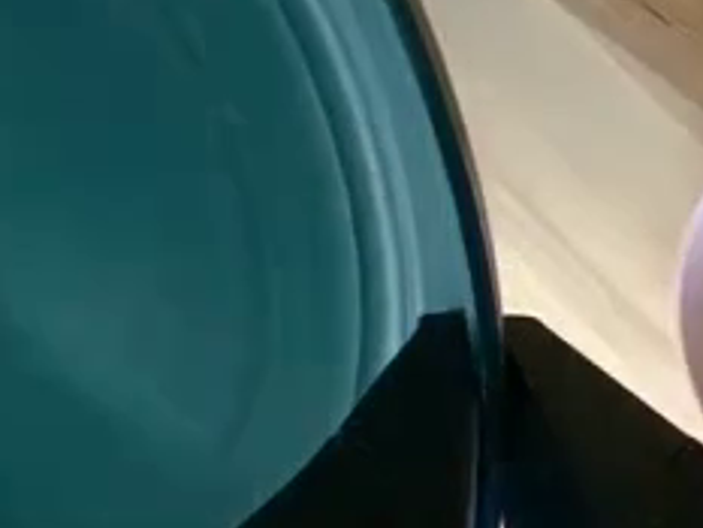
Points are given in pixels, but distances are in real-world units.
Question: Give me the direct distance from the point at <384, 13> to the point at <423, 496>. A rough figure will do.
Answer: 5 centimetres

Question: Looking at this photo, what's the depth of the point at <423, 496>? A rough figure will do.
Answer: 7 centimetres

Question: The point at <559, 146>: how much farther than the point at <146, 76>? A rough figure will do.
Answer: 20 centimetres

